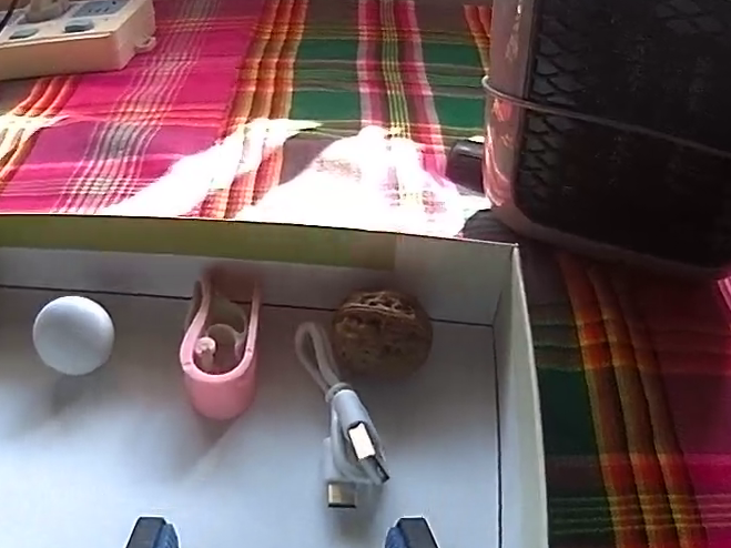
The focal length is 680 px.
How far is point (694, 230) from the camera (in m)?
0.205
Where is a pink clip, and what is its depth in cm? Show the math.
Position in the image: (221, 330)
Endpoints: (181, 344), (255, 349)
Apparent span = sqrt((255 - 181)^2 + (349 - 344)^2) = 74 px
Real span: about 2.2 cm
Distance from the camera = focal length * real span / apparent span = 680 * 2.2 / 74 = 20.2 cm
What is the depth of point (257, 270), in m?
0.220
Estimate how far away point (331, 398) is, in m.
0.197
